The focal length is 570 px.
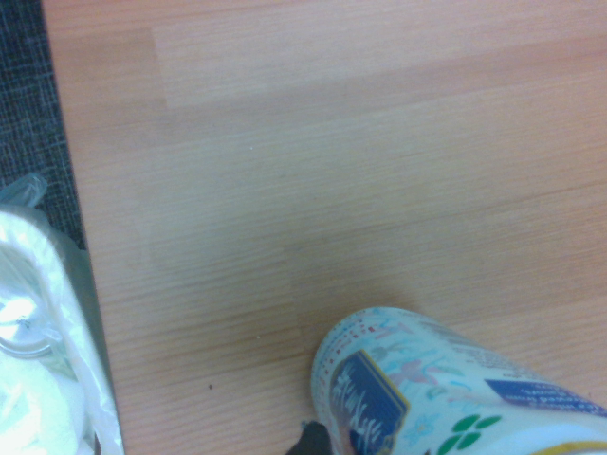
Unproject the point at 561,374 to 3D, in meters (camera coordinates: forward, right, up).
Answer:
(0.195, 0.087, -0.049)

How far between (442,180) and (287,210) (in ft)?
0.174

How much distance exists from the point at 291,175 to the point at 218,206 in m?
0.026

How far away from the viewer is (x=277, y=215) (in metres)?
0.188

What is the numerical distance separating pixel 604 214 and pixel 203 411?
0.149 metres

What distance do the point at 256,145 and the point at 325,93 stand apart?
2.9 cm

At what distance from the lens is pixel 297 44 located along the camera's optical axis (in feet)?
0.622

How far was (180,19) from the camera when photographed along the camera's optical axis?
18.6 cm

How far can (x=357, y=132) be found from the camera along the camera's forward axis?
191 mm

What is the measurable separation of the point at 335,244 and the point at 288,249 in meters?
0.016

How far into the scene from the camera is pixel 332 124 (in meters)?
0.190

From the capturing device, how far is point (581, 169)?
19.8cm

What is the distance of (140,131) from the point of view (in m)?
0.183

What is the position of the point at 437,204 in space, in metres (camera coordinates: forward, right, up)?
(0.193, 0.045, 0.008)

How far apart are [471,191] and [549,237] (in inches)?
1.22

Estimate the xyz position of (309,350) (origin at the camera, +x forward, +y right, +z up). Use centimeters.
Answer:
(18.7, 0.2, -4.0)

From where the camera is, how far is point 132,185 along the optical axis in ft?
0.599

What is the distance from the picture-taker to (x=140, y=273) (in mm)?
182
